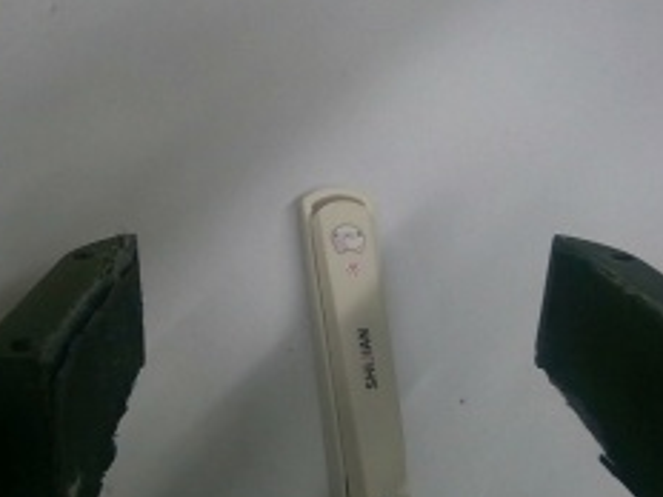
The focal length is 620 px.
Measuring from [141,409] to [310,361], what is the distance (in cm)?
3.6

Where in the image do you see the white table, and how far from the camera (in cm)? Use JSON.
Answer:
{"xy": [112, 78], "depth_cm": 13.8}

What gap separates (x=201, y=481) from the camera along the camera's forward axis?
0.398 ft

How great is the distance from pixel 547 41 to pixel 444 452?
0.11 meters

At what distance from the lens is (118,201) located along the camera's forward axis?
13.1cm

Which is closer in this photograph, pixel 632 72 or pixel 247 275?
pixel 247 275

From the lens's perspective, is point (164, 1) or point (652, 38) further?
point (652, 38)

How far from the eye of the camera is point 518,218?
0.15 metres

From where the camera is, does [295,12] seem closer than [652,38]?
Yes

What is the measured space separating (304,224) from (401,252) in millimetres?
23

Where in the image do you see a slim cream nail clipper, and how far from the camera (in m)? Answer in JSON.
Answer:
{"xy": [361, 389], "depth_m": 0.120}

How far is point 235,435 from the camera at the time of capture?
0.409 feet

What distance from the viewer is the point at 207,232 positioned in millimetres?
134

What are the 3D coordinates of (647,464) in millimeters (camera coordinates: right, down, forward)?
(38, 26, 78)

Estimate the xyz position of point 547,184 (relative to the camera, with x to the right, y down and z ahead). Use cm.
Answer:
(5.2, -1.6, 15.5)

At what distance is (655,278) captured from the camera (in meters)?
0.09

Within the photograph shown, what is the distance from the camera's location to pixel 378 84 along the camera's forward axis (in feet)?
0.50

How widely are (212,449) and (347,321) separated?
0.04 m

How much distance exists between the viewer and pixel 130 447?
120mm
